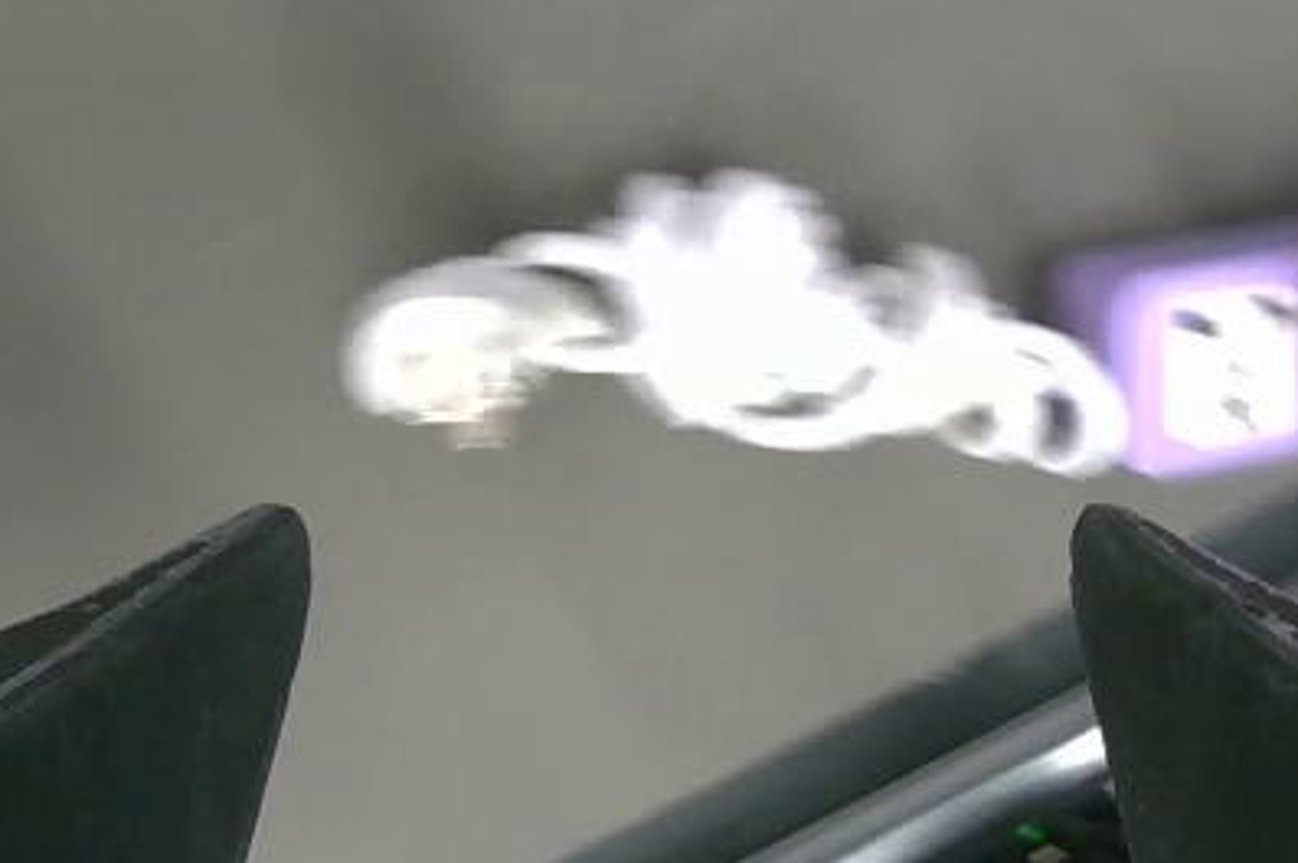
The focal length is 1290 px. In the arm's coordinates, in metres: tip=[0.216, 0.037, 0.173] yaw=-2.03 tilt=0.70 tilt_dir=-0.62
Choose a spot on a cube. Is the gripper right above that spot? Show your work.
Cube: at (1195, 315)
Spot straight below the gripper: (609, 341)
Error right in the image: about 0.136 m
Error up in the image: about 0.004 m
Image right, in the arm's axes = (cos(yaw), sin(yaw)) = (cos(-2.03), sin(-2.03)) = (-0.443, -0.896)
Image up, in the arm's axes = (-sin(yaw), cos(yaw)) = (0.896, -0.443)
Move = error right * image right + error up * image up = 0.136 * (-0.443, -0.896) + 0.004 * (0.896, -0.443) = (-0.057, -0.124) m
Target = tip + move = (0.216, 0.037) + (-0.057, -0.124) = (0.159, -0.087) m
Length of the move = sqrt((-0.057)^2 + (-0.124)^2) = 0.136 m
Lined up (within 0.02 m)? 0.136 >= 0.02, so no
